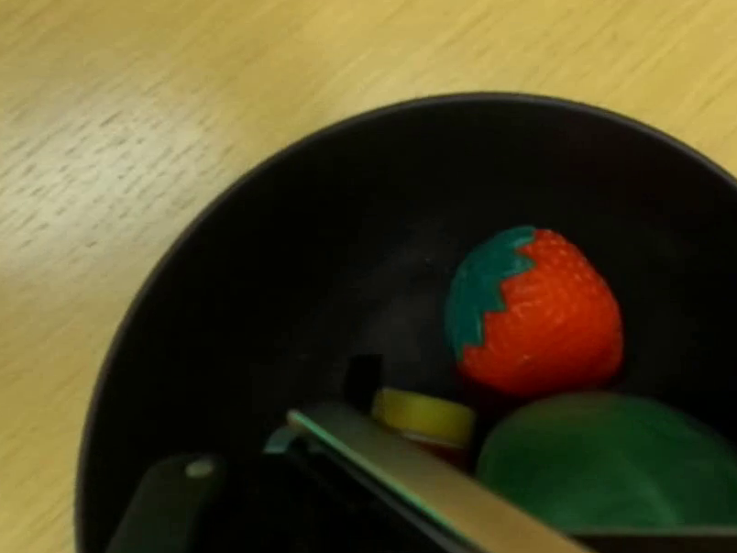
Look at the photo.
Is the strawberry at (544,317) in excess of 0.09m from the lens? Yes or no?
Yes

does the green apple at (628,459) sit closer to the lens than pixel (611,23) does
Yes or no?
Yes

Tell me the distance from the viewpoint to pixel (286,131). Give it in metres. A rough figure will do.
0.21m

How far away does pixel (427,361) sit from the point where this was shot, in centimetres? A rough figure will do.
20cm

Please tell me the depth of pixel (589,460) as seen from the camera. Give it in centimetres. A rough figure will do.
14cm

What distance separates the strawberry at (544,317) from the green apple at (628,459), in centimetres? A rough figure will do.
4cm

